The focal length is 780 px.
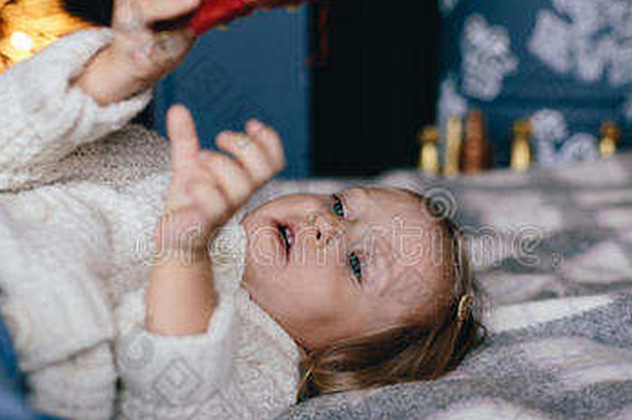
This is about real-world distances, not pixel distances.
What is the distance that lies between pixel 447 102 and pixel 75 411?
1615 millimetres

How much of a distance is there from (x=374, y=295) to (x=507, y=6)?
4.18 feet

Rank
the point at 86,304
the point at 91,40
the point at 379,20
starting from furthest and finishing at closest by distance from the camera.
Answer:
the point at 379,20 → the point at 91,40 → the point at 86,304

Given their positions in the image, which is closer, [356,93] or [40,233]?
[40,233]

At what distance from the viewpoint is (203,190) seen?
519 mm

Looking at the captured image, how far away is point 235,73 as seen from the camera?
5.47ft

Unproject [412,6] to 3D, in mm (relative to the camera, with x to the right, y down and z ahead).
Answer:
(303, -637, 2427)

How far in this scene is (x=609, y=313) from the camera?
2.61ft

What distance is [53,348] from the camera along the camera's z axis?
533 millimetres

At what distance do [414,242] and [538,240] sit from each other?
15.0 inches

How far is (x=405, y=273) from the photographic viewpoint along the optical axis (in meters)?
0.78

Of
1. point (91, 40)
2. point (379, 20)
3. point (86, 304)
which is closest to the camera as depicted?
point (86, 304)

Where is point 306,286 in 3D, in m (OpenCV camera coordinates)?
(-0.01, 0.07, 0.75)

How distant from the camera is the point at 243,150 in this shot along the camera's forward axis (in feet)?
1.77

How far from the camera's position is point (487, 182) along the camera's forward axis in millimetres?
1409

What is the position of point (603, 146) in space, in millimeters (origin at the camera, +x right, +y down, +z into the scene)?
(688, -152, 1829)

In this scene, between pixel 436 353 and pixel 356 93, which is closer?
pixel 436 353

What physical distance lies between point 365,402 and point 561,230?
633 mm

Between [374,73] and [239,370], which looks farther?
[374,73]

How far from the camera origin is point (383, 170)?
250cm

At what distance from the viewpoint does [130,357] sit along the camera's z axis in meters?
0.55

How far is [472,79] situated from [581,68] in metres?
0.26

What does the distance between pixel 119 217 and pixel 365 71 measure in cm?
180
